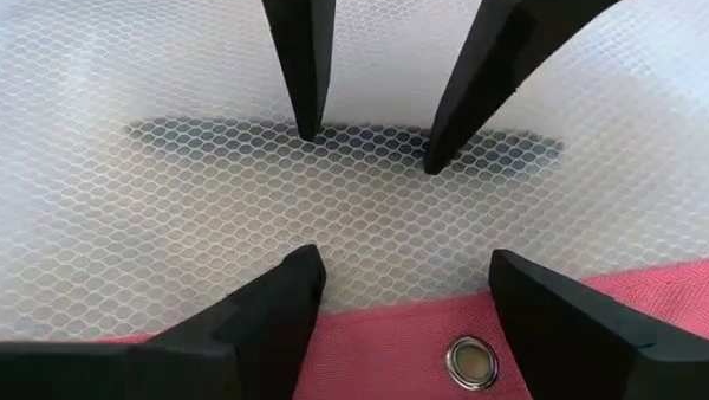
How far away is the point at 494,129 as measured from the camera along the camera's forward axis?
0.128 metres

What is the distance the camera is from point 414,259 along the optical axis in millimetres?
109

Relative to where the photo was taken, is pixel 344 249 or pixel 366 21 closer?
pixel 344 249

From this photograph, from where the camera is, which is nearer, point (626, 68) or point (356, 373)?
point (356, 373)

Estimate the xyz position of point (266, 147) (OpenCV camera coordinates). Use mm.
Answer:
(-28, -17, 124)

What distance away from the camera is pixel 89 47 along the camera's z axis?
140 millimetres

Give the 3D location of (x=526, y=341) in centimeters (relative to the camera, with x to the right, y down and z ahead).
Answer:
(3.5, 2.9, 7.7)

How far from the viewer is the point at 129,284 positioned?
0.344 feet

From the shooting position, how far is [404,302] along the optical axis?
0.342 ft

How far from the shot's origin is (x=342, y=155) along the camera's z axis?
123 mm

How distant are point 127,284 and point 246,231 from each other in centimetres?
3.5

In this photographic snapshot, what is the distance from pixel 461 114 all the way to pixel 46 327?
0.123m

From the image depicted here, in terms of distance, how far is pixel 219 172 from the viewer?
120mm

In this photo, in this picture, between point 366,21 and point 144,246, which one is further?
point 366,21

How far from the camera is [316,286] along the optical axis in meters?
0.100

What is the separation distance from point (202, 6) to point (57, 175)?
0.271 ft

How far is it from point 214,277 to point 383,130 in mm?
69

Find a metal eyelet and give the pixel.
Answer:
(470,361)
